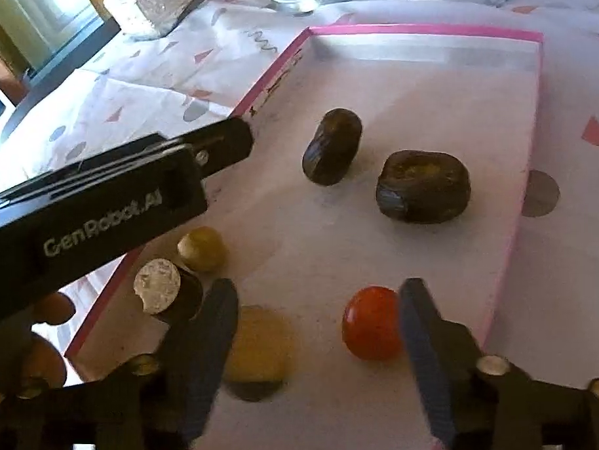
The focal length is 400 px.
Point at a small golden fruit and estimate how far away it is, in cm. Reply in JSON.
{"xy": [202, 250], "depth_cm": 20.8}
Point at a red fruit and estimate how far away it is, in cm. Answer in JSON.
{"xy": [369, 325], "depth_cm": 14.8}
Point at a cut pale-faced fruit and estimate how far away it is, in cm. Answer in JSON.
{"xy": [160, 286], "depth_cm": 19.5}
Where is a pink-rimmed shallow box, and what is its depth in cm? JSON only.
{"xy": [425, 31], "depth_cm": 26.2}
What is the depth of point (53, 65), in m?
3.00
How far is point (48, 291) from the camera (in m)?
0.07
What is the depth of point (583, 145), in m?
0.19
